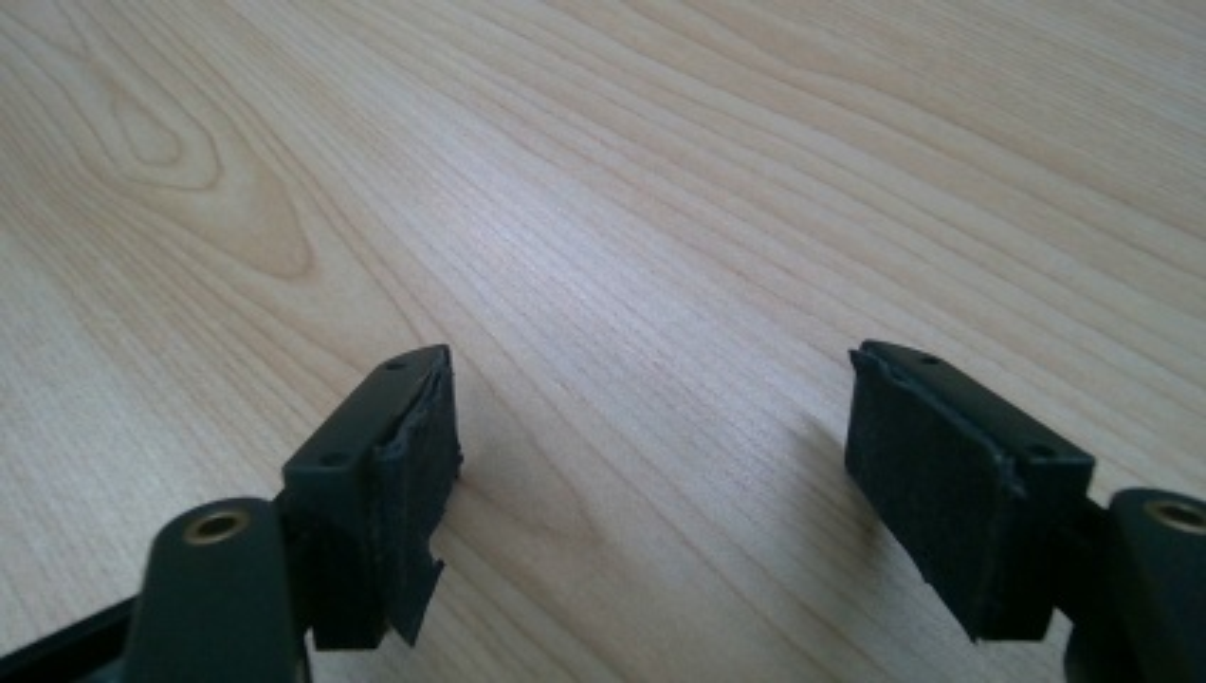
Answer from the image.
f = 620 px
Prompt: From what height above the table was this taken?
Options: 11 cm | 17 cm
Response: 11 cm

